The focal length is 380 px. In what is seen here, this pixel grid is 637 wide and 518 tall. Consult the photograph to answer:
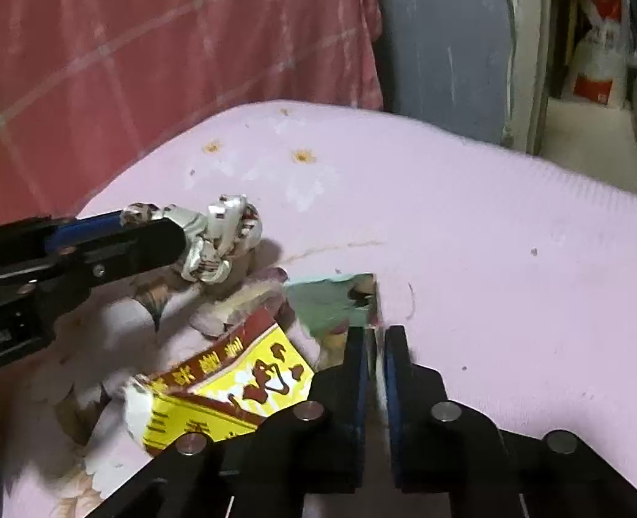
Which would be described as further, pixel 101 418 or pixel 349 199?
pixel 349 199

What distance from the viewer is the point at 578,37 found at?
3.138ft

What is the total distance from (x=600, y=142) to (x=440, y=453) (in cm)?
127.6

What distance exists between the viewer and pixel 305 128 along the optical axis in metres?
0.241

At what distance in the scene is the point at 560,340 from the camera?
11.6 cm

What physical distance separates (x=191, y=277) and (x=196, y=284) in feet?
0.077

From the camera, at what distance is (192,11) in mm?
280

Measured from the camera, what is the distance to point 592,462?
0.053 meters

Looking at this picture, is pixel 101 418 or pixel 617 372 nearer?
pixel 617 372

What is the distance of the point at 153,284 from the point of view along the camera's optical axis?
184mm

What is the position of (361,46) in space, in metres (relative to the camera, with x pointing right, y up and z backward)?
(0.054, 0.304, -0.475)

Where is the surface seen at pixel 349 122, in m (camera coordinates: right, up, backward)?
(0.020, 0.092, -0.241)

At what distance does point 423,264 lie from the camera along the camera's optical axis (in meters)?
0.159

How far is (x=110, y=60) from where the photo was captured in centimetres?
24.5

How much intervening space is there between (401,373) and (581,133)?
4.203ft

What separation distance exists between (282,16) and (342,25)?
0.109 m

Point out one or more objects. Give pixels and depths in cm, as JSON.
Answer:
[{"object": "snack wrapper", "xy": [227, 386], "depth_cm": 11.8}]

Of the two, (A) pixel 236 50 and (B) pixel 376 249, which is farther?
(A) pixel 236 50
